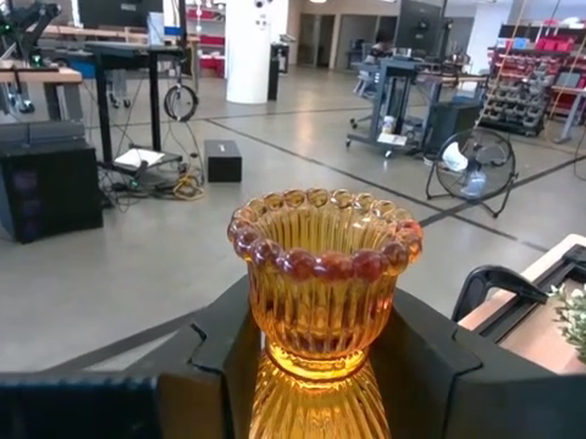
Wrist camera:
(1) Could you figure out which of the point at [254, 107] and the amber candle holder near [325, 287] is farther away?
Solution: That would be the point at [254, 107].
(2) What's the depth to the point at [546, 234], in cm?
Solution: Approximately 276.2 cm.
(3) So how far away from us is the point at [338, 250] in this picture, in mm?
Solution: 94 mm.
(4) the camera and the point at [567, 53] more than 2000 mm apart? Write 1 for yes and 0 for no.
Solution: 1
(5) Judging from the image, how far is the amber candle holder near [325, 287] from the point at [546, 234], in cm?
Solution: approx 319.9 cm
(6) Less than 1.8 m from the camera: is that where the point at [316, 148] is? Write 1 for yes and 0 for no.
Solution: 0
